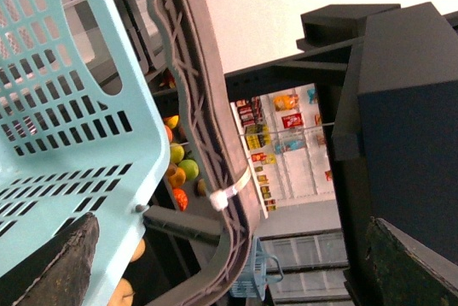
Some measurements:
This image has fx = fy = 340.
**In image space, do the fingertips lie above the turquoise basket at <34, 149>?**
no

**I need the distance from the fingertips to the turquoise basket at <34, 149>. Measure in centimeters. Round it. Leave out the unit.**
34

